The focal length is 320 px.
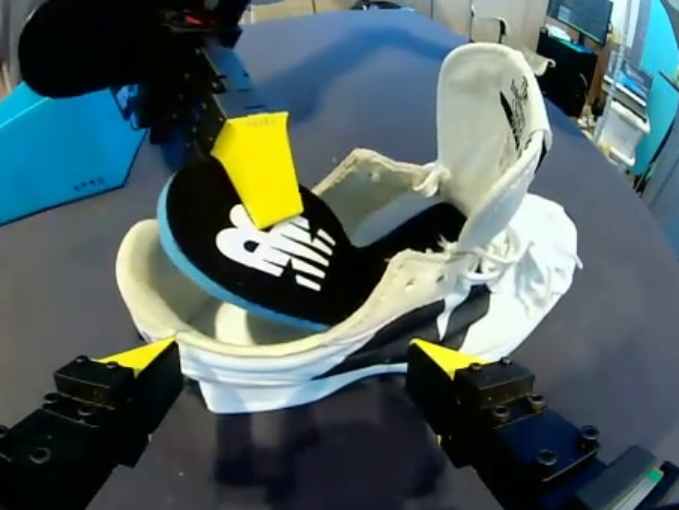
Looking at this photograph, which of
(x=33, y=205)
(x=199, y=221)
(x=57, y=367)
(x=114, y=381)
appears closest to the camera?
(x=114, y=381)

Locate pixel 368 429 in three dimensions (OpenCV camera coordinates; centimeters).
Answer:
(2.1, 10.6, 17.2)

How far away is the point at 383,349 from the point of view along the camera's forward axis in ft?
0.44

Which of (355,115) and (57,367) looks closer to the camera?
(57,367)

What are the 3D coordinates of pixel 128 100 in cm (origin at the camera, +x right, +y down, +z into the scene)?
(-27.2, -19.9, 31.1)

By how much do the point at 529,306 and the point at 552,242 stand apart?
4.4 cm

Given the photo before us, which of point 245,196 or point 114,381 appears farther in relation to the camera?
point 245,196

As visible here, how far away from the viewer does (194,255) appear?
8.8cm

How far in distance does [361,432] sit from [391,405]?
0.03m

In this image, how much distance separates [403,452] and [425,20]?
89.9 cm

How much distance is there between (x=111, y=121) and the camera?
272 mm

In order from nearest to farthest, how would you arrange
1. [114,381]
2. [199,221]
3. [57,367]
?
[114,381]
[199,221]
[57,367]

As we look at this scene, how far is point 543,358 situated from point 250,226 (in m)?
0.22

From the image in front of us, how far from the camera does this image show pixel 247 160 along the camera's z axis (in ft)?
0.32

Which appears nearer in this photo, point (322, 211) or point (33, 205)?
point (322, 211)

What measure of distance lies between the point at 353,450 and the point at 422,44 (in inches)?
26.15

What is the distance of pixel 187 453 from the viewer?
157 mm

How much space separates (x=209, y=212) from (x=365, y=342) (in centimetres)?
7.6

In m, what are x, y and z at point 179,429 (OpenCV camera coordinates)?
(-0.098, 0.117, 0.166)

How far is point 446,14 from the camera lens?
5.275 ft

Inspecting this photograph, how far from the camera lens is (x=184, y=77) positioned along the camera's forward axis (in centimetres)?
11.3

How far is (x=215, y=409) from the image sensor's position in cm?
16.9

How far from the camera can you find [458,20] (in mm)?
1626
